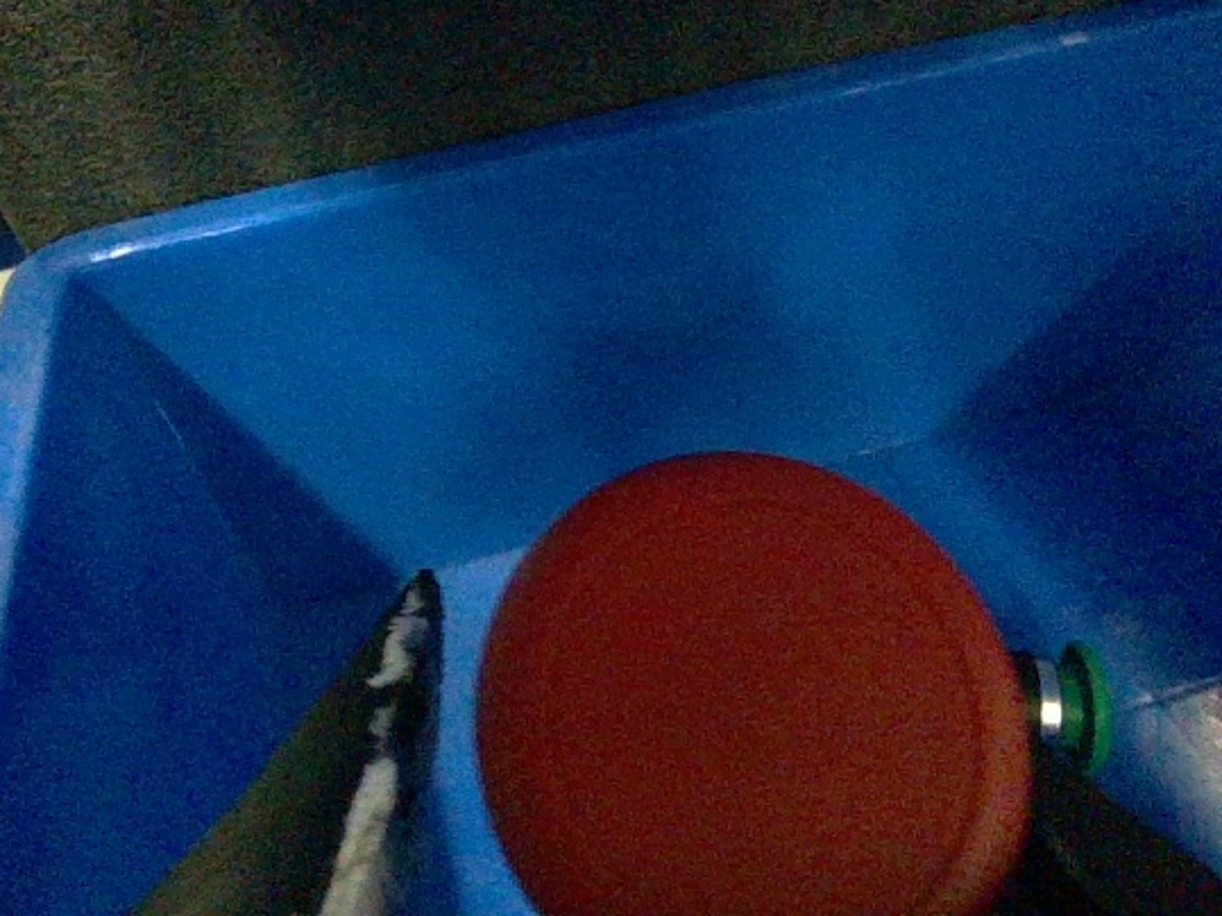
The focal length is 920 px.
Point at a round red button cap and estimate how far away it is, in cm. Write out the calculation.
Position in the image: (751, 706)
Edges: (481, 684), (1016, 684)
Apparent size = 1016 - 481 = 535 px
Actual size ≈ 4.1 cm
Distance from the camera = focal length × actual size / apparent size = 920 × 4.1 / 535 = 7.1 cm
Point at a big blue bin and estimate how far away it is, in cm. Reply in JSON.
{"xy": [942, 275], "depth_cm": 31.9}
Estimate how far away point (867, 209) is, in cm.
29.0
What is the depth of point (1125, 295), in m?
0.35
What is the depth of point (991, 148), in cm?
28.7
